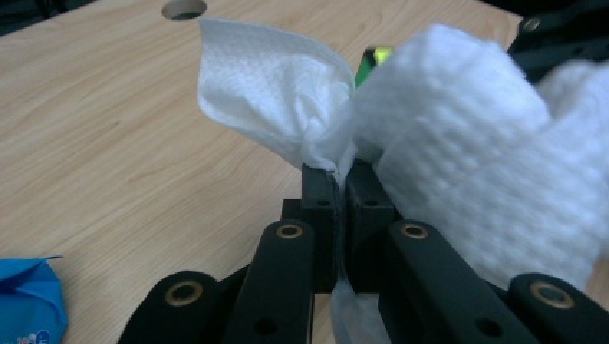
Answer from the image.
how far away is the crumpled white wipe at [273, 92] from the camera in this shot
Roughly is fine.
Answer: 0.12 meters
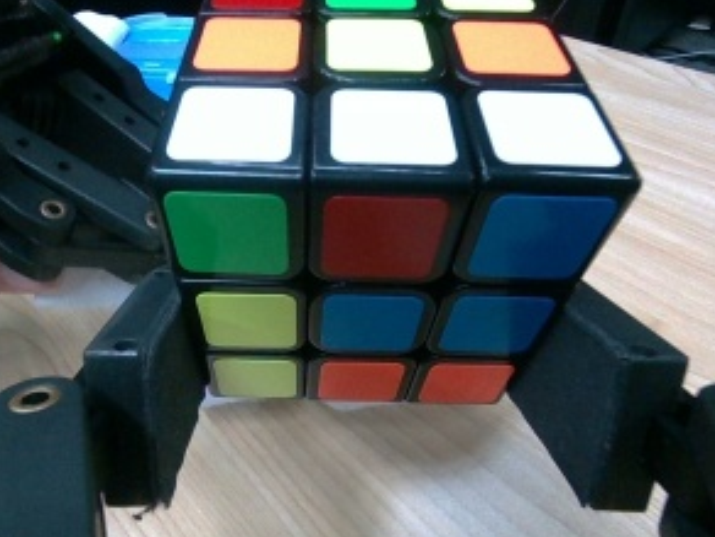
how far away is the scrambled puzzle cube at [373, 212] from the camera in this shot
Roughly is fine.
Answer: 0.06 meters
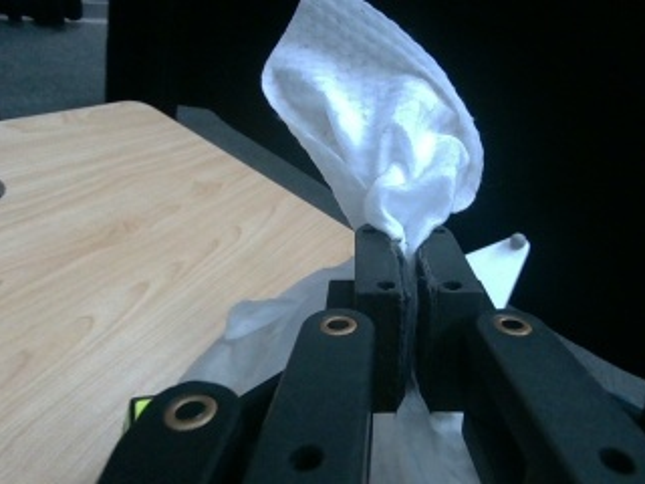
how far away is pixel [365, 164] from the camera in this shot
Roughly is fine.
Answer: 0.12 meters
